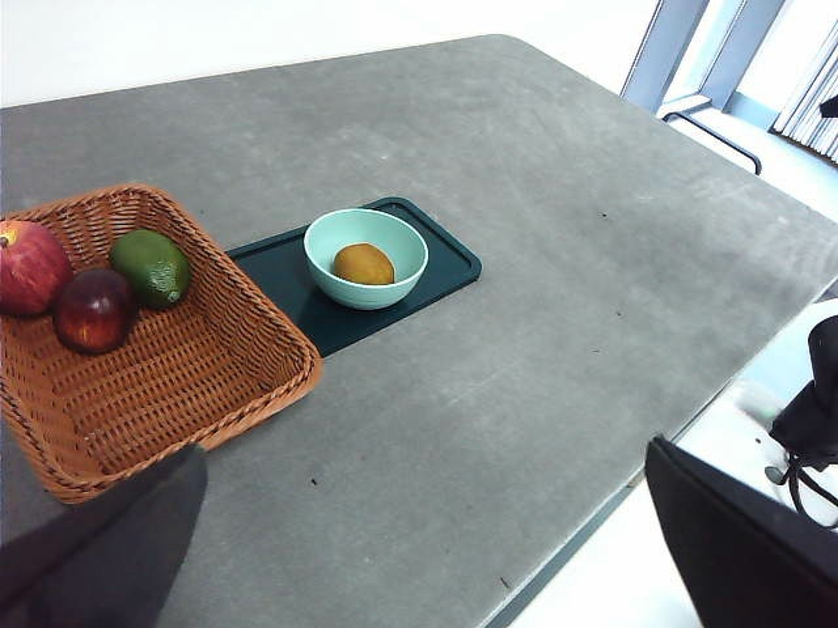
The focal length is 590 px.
A puck slides from the red fruit located at (36, 271) horizontally toward the left border of the image. Will it go over the image's central vertical line? Return JSON.
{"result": "no"}
Turning the image 90 degrees clockwise, in which half would the red fruit located at (36, 271) land, top or bottom? Return JSON.
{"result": "top"}
